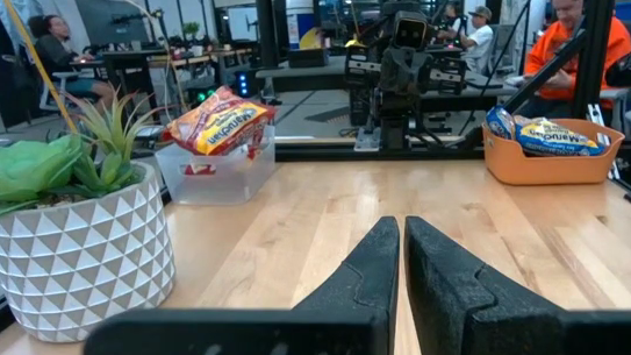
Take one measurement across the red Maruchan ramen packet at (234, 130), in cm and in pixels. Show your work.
Physical size ≈ 11.7 cm
Edges: (190, 111), (259, 142)
Size in pixels = √((259 − 190)² + (142 − 111)²) = 76 px
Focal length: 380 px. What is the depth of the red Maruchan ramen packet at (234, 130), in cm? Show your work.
Distance from the camera = focal length × physical size ÷ size in pixels = 380 × 11.7 ÷ 76 = 58.5 cm
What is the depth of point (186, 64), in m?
4.762
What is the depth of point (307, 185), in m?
0.647
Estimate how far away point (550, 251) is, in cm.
43.0
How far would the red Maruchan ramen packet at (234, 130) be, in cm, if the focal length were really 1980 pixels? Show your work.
Distance from the camera = focal length × physical size ÷ size in pixels = 1980 × 11.7 ÷ 76 = 304.8 cm
